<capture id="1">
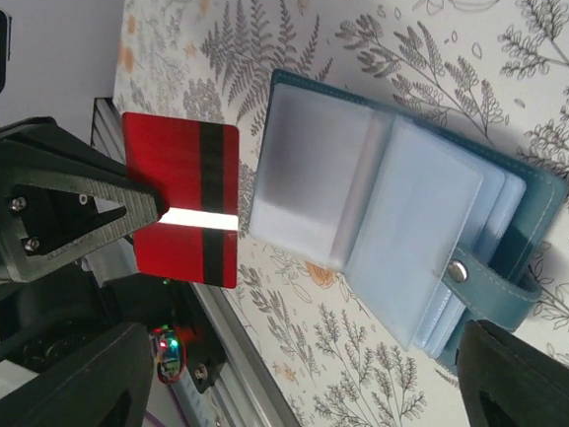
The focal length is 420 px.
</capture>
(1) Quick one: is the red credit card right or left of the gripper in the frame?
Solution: Left.
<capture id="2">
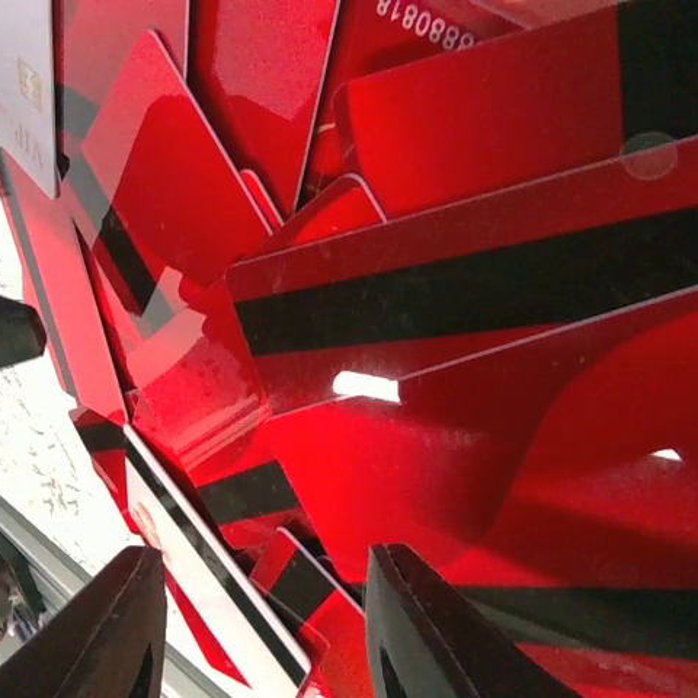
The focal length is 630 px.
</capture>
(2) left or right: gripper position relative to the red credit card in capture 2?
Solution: Left.
